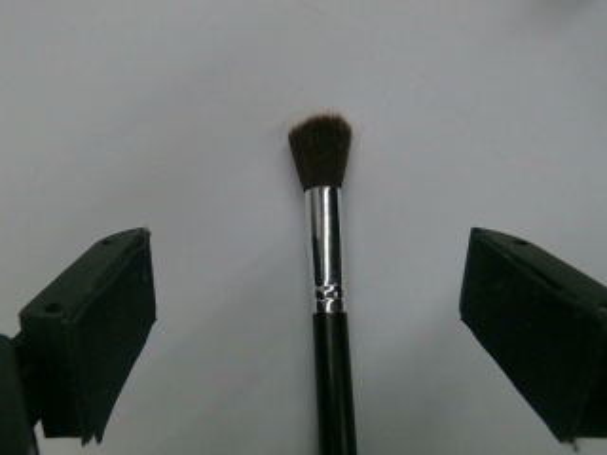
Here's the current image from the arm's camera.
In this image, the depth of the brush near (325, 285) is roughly fourteen centimetres.
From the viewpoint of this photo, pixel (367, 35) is nineteen centimetres away.
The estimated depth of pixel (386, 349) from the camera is fourteen centimetres.
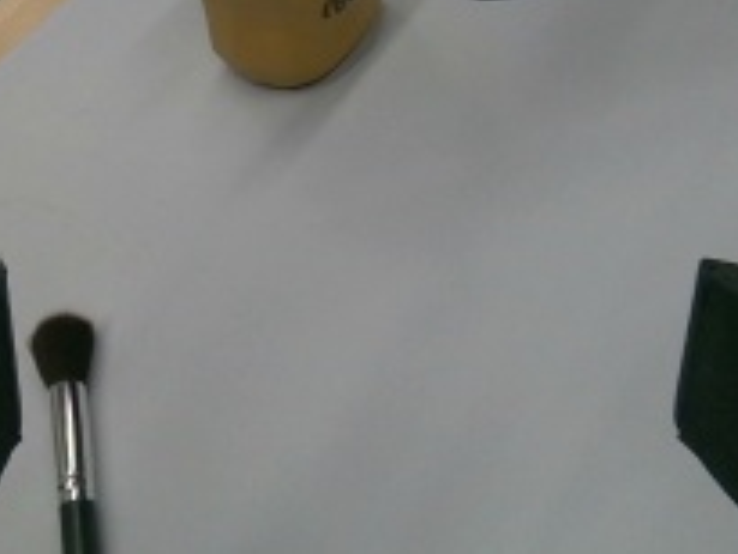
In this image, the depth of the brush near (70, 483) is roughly twenty-five centimetres.
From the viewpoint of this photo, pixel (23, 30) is forty-seven centimetres away.
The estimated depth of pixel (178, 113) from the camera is thirty-six centimetres.
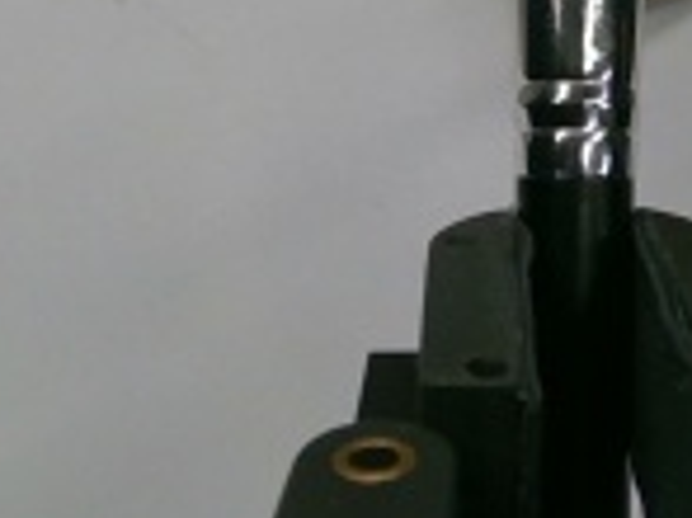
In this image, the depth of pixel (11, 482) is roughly twenty-four centimetres.
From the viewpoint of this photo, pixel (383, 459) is seven centimetres away.
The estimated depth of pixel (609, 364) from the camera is nine centimetres.
